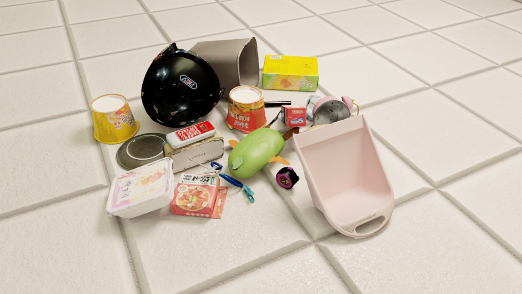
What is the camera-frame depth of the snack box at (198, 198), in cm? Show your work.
Edges: (174, 195), (226, 195)
Actual size parallel to the image plane ~ 13.6 cm
Size in the image = 226 - 174 = 52 px
Focal length ~ 370 px
Depth = focal length * actual size / size in the image = 370 * 13.6 / 52 = 96.8 cm
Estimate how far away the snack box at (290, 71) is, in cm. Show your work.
Edges: (262, 71), (318, 74)
Actual size parallel to the image plane ~ 21.5 cm
Size in the image = sqrt((318 - 262)**2 + (74 - 71)**2) = 56 px
Depth = focal length * actual size / size in the image = 370 * 21.5 / 56 = 142.1 cm
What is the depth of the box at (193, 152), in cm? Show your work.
Edges: (164, 156), (223, 142)
Actual size parallel to the image plane ~ 17.3 cm
Size in the image = sqrt((223 - 164)**2 + (156 - 142)**2) = 61 px
Depth = focal length * actual size / size in the image = 370 * 17.3 / 61 = 104.9 cm
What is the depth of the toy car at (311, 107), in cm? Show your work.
Edges: (315, 95), (307, 119)
Actual size parallel to the image plane ~ 9.1 cm
Size in the image = sqrt((315 - 307)**2 + (119 - 95)**2) = 25 px
Depth = focal length * actual size / size in the image = 370 * 9.1 / 25 = 134.7 cm
